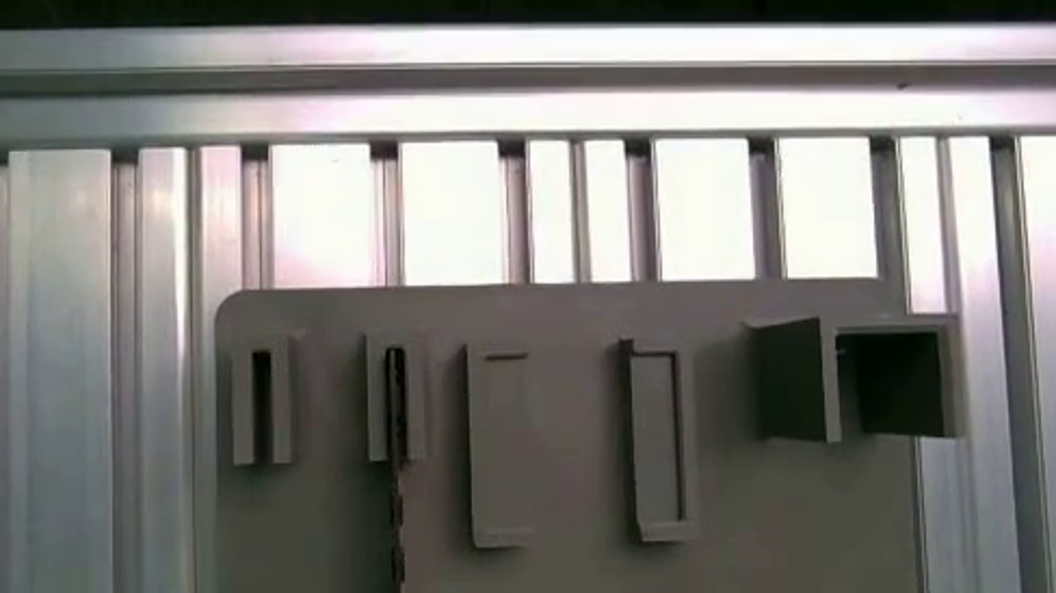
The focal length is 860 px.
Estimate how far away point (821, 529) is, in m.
0.256
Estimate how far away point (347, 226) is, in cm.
26.2
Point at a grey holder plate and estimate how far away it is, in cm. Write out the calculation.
Position in the image: (611, 503)
Endpoints: (221, 571), (916, 556)
Span in the image = sqrt((916 - 221)**2 + (571 - 556)**2) = 695 px
True span ~ 20.8 cm
Depth = focal length * true span / span in the image = 860 * 20.8 / 695 = 25.7 cm
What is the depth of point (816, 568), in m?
0.256
